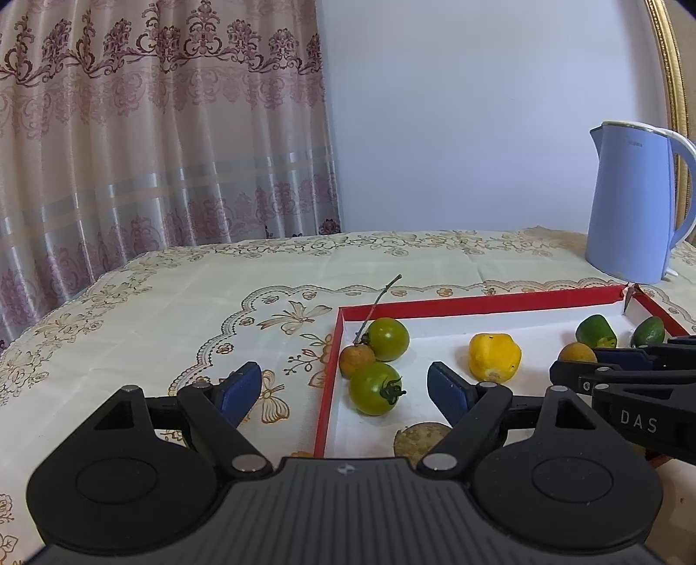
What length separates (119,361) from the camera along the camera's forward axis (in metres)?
0.28

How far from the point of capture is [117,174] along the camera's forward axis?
2.207 feet

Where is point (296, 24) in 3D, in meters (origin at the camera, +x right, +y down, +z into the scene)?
(-0.194, -1.057, 0.967)

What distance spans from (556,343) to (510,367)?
0.08 metres

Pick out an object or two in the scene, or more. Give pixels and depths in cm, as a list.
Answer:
- stem (373, 308): 27.5 cm
- patterned curtain (152, 131): 68.3 cm

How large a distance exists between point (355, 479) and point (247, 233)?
1.01m

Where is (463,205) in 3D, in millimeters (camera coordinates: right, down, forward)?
(431, -307, 1109)

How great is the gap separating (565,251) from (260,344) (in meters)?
0.48

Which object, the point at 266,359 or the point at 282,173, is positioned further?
the point at 282,173

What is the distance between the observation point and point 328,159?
1259 millimetres

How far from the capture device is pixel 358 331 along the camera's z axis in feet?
0.92

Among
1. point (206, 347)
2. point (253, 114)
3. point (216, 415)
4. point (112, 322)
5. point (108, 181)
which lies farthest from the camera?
point (253, 114)

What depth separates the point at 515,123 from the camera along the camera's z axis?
0.89 m

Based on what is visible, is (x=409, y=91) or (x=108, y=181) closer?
(x=108, y=181)

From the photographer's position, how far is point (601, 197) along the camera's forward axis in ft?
1.19

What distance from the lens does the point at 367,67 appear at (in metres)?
1.03

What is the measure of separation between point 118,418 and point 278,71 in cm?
125.0

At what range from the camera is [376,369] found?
20.4cm
